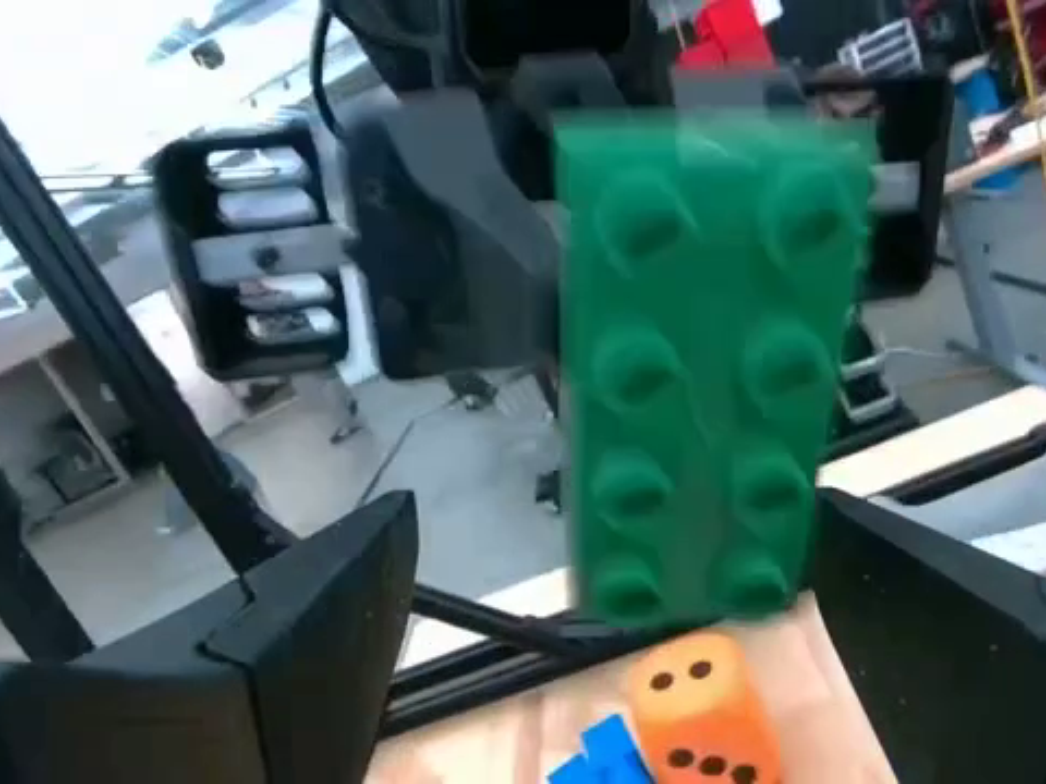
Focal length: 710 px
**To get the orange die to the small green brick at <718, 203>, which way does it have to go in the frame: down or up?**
up

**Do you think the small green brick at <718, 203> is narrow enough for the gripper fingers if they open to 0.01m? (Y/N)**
N

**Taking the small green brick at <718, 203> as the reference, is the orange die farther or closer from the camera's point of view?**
farther

